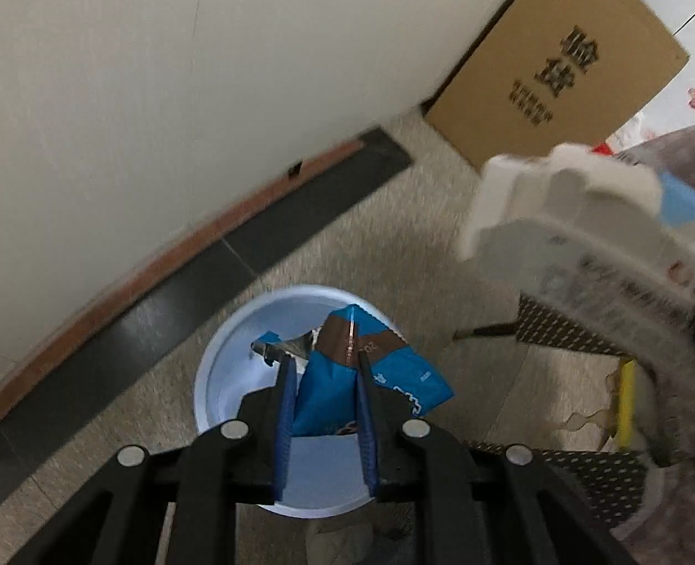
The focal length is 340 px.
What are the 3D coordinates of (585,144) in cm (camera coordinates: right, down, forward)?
(70.2, -39.3, 75.5)

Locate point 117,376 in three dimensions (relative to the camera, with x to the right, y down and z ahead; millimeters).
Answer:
(-399, 168, 485)

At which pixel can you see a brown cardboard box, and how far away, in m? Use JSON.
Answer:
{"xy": [556, 74], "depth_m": 0.674}

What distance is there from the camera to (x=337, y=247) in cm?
74.6

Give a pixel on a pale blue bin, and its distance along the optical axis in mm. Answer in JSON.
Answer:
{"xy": [219, 351], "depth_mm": 323}

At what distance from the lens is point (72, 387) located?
1.439 ft

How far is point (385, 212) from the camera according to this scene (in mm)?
837

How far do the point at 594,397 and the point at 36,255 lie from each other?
4.965ft

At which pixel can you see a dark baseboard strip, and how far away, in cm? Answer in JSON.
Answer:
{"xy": [186, 290], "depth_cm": 59.1}

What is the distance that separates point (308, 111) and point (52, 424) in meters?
0.72

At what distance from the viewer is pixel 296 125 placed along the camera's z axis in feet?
1.77

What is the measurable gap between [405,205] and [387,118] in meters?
0.26

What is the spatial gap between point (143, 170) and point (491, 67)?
0.94 metres

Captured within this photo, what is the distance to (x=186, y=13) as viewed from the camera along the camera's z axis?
193mm

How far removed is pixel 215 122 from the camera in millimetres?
366

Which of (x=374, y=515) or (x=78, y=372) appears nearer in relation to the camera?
(x=78, y=372)

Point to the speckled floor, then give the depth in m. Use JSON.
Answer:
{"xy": [374, 218], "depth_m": 0.814}

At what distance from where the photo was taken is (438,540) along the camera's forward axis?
47 millimetres

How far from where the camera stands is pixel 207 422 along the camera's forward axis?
0.29 m

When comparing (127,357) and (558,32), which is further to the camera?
(558,32)

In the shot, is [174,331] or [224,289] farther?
[224,289]
